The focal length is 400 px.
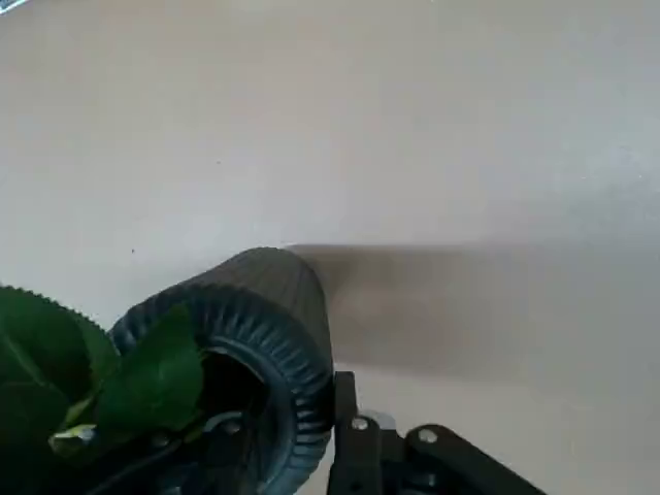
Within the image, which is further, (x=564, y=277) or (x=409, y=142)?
(x=409, y=142)

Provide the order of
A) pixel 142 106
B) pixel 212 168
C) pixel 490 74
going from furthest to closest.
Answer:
1. pixel 142 106
2. pixel 212 168
3. pixel 490 74

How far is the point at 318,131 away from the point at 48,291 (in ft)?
1.259

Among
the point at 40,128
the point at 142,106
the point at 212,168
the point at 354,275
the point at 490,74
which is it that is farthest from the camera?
the point at 40,128

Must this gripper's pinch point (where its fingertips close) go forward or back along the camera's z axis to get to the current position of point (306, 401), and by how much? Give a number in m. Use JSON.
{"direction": "back", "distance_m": 0.020}

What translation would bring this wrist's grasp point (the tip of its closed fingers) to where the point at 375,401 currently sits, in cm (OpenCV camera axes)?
(4.4, 6.7, 16.2)

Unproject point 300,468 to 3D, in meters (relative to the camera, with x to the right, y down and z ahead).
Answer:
(-0.011, 0.077, 0.138)

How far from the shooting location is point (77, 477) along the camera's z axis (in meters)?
0.090

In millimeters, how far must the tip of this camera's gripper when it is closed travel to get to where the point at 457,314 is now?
167

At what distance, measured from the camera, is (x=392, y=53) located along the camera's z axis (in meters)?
0.296

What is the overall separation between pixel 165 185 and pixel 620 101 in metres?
0.369

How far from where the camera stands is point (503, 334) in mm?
279

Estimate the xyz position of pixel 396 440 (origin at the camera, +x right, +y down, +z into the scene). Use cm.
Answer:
(1.8, 5.4, 11.2)

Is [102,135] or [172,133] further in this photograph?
[102,135]

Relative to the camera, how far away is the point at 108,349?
0.116m

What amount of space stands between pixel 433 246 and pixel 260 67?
209 millimetres

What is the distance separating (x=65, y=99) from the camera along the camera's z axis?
1.424ft

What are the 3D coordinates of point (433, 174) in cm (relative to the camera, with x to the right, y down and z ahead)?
(7.4, -5.4, 29.0)

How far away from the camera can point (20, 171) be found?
47.2 cm

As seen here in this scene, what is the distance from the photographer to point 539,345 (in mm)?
270

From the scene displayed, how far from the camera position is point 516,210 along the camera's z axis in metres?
0.271

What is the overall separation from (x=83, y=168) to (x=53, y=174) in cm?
5.0

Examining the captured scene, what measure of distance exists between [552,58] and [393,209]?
0.142 meters

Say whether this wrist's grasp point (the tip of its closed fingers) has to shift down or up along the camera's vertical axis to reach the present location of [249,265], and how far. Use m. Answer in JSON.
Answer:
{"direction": "up", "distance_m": 0.046}

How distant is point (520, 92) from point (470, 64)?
0.039m

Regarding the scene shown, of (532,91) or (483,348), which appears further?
(483,348)

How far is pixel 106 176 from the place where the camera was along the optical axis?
1.369 ft
